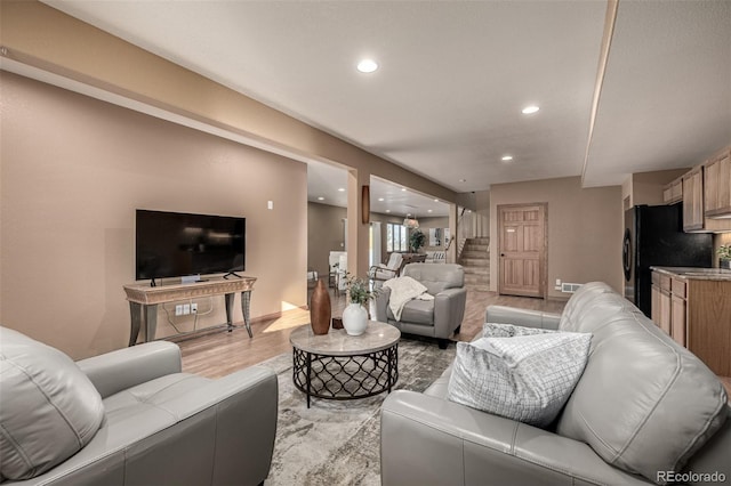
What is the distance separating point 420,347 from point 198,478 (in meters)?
2.72

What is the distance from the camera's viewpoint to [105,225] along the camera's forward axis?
3.24 metres

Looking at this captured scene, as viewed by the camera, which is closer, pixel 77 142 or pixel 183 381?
pixel 183 381

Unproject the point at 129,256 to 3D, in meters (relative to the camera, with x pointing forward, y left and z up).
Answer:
(3.42, 2.44, -0.14)

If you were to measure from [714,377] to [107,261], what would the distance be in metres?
4.18

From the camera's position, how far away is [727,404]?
0.75m

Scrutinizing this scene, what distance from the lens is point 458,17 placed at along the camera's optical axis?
1.95 m

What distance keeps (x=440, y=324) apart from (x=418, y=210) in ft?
33.2

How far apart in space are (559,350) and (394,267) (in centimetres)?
706

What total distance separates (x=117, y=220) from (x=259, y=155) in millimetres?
2061

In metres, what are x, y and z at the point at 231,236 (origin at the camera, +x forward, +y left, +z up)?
(4.28, 1.74, 0.08)

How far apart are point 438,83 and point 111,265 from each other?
3536mm

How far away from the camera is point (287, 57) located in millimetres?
2383

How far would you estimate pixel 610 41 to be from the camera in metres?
1.78

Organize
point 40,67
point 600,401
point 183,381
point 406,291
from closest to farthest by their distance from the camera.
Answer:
point 600,401
point 183,381
point 40,67
point 406,291

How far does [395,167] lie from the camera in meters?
5.62

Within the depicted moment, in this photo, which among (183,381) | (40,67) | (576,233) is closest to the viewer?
(183,381)

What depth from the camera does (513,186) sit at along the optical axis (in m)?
7.33

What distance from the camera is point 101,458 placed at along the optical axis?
88 centimetres

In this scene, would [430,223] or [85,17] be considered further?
[430,223]

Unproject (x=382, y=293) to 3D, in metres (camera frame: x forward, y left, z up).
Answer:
(3.68, -0.18, -0.57)

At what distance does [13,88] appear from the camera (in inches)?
107
